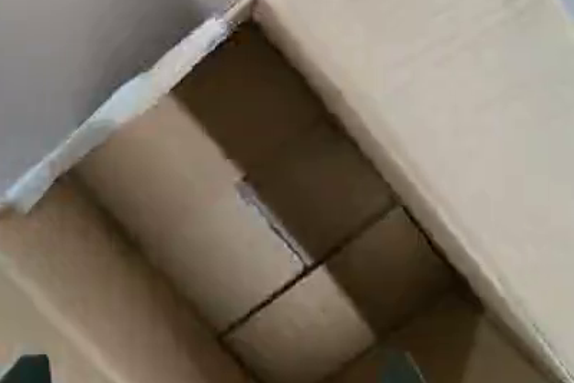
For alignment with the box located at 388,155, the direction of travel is right.
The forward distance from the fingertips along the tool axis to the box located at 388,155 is 20.1 cm.
